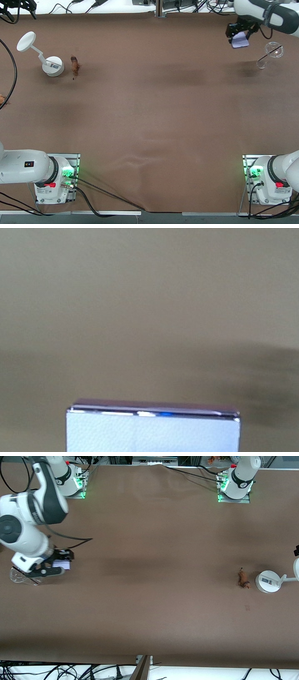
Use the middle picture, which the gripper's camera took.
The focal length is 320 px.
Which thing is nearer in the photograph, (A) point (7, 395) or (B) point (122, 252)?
(B) point (122, 252)

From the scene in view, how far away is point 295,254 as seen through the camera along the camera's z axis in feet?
1.175

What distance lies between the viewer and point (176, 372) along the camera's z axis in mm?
385

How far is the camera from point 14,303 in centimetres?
37.7

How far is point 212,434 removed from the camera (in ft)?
0.421

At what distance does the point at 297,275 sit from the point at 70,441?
324mm

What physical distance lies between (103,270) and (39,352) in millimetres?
121

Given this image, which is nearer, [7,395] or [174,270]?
[174,270]

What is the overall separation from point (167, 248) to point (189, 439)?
0.272 metres

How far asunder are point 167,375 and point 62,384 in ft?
0.414

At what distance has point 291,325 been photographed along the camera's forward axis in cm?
37.1

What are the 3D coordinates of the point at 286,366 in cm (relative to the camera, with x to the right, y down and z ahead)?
(16.7, 3.2, 37.9)

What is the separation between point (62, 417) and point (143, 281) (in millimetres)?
192

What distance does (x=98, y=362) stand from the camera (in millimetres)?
386

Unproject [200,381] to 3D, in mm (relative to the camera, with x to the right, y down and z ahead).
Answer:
(63, 51, 386)

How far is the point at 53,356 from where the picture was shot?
38.6 cm

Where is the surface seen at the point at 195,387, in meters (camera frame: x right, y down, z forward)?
(0.057, 0.058, 0.387)

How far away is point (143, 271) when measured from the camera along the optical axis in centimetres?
36.7

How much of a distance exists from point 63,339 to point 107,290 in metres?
0.076

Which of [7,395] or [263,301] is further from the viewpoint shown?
[7,395]

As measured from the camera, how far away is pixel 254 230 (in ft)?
1.167
